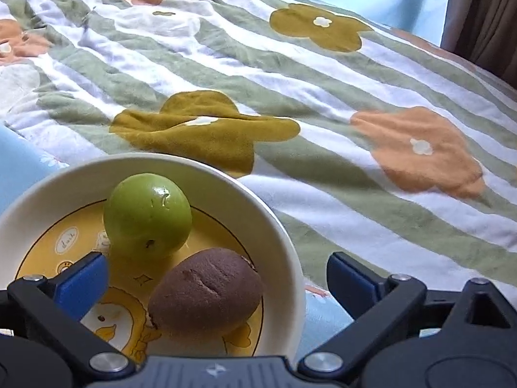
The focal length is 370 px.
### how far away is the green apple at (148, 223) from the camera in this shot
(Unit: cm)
20.7

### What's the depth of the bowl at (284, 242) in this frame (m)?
0.215

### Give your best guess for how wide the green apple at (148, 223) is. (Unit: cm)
5.4

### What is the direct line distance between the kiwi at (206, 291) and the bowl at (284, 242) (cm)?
5.9

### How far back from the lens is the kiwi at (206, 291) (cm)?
18.6

